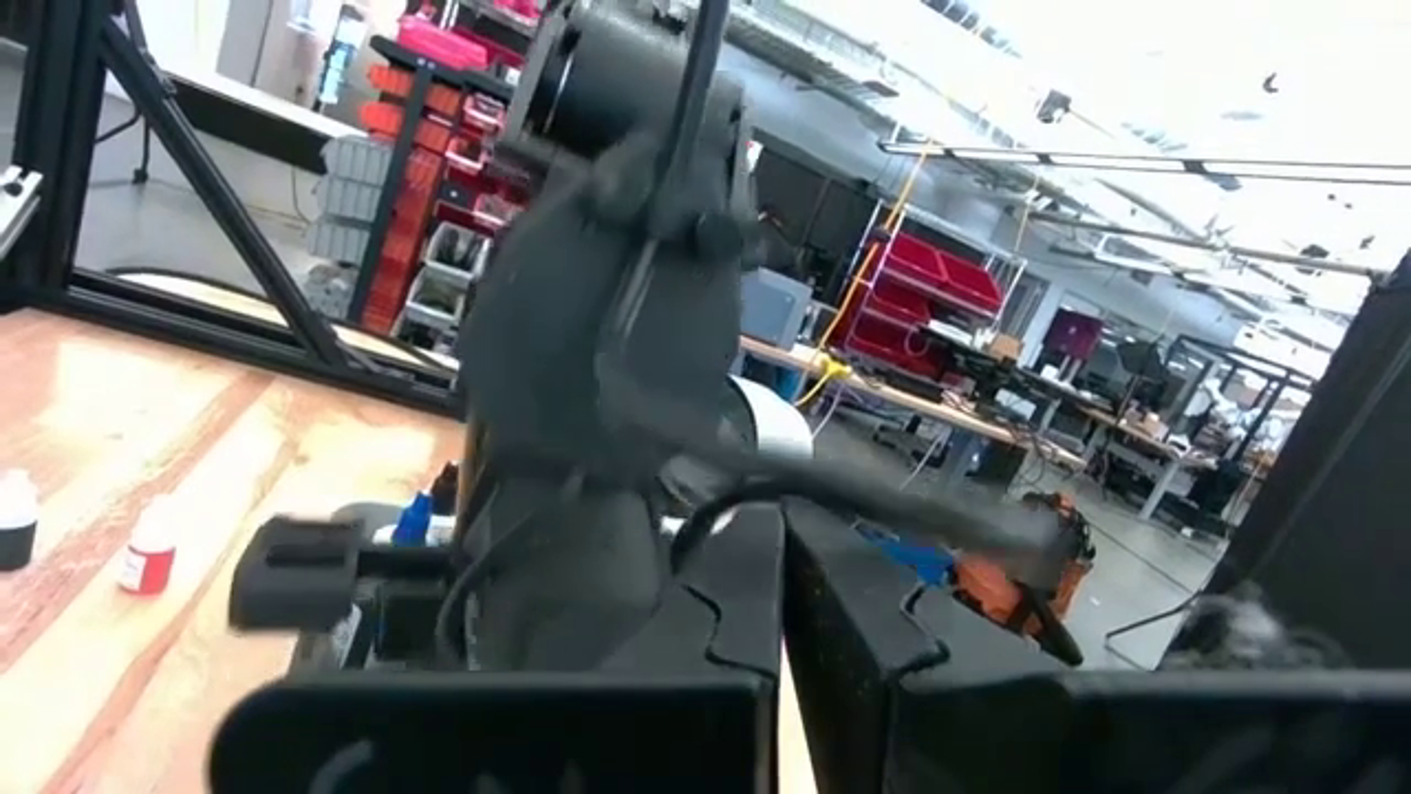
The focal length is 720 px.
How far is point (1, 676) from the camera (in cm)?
28.8
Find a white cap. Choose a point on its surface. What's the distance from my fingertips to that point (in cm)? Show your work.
Where the fingertips would meet: at (778, 521), depth ≈ 10.9 cm
White cap: at (16, 486), depth ≈ 33.0 cm
Forward = object depth - fingertip depth = 33.0 - 10.9 = 22.1 cm
Right of the fingertips ≈ -33.3 cm
Down from the fingertips ≈ 2.2 cm
Straight-line distance = √(forward² + right² + down²) = √(22.1² + (-33.3)² + 2.2²) = 40.0 cm
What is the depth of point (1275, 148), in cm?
410.9
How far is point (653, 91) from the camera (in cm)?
21.4
